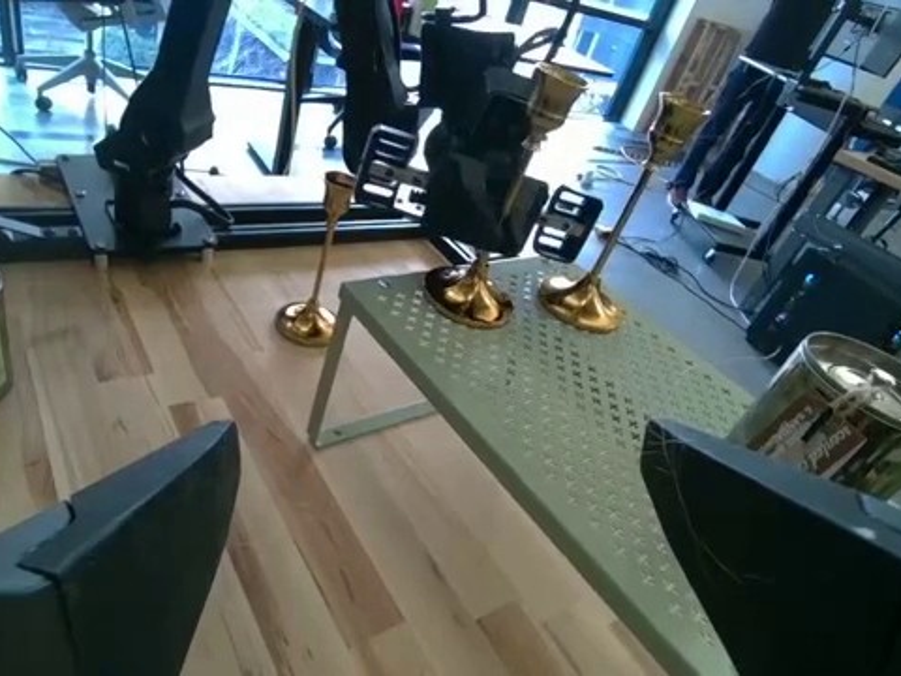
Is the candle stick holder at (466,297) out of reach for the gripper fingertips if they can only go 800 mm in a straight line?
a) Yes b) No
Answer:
b
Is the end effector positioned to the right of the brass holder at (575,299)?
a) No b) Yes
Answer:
a
